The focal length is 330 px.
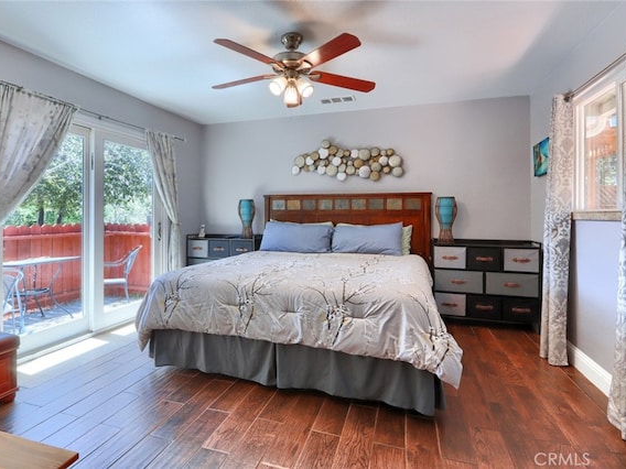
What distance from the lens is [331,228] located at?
400 centimetres

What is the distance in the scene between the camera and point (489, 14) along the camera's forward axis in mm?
2253

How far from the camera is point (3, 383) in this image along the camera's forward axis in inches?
79.0

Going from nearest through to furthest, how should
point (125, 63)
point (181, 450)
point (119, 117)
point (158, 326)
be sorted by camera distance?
point (181, 450)
point (158, 326)
point (125, 63)
point (119, 117)

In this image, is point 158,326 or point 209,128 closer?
point 158,326

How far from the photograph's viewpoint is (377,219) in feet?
13.7

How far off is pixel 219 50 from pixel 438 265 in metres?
3.04

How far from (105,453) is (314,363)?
47.1 inches

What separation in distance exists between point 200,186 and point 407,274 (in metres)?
3.61

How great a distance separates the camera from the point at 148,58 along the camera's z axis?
9.28 feet

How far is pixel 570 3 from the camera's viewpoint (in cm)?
215

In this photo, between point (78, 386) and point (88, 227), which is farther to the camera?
point (88, 227)

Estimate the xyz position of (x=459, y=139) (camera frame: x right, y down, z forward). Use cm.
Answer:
(175, -115, 403)

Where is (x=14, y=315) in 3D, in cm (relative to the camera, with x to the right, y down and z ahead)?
(-253, 69, 275)

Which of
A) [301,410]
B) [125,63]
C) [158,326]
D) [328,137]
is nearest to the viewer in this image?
[301,410]

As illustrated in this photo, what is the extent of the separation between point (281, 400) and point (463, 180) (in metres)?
3.27

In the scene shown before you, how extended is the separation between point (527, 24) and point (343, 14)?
132cm

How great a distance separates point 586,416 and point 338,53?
266 cm

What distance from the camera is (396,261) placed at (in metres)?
3.19

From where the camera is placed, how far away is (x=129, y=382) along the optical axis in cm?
232

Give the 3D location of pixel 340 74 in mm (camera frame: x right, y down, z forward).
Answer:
(256, -1538, 3186)

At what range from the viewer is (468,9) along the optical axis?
2.18 m
